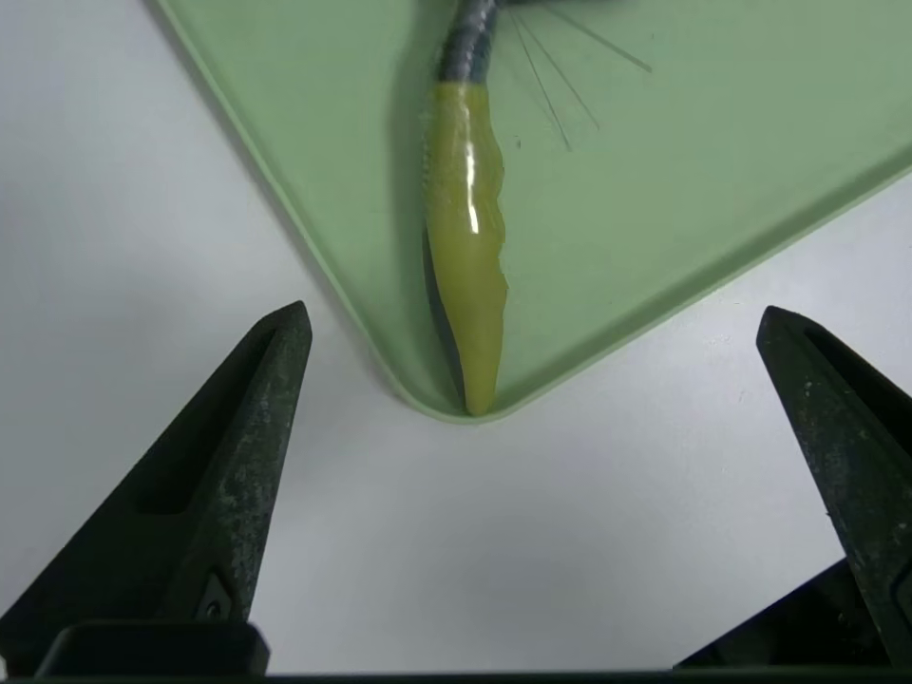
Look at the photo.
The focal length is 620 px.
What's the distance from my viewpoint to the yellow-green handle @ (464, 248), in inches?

8.3 inches

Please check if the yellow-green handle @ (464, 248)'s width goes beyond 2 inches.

No

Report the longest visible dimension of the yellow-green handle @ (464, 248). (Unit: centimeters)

11.4 centimeters

